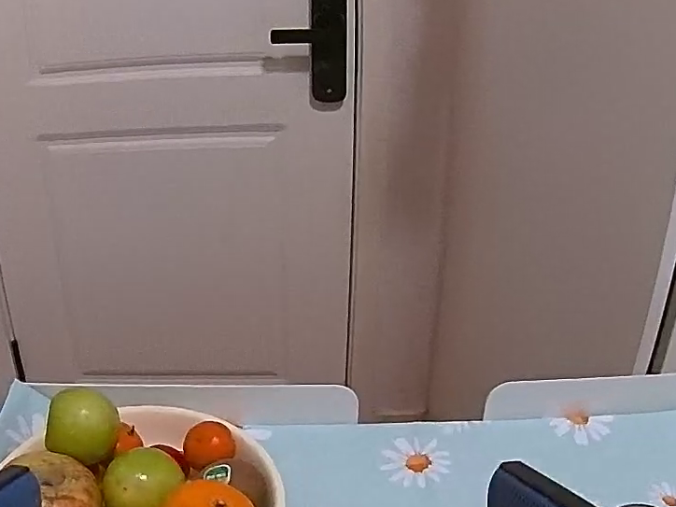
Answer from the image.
**Question:** To spot the white bowl seen at 161,426 near the beginning of an edge-to-edge sweep of the photo, should the sweep begin at the right or left edge?
**Answer:** Left

**Question:** If the green apple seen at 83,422 were nudged away from the picture's centre line, which way would it travel, right or left?
**Answer:** Left

**Question:** As a diptych made by cutting this image in two, which panel shows the part of the white bowl seen at 161,426, right or left?
**Answer:** Left

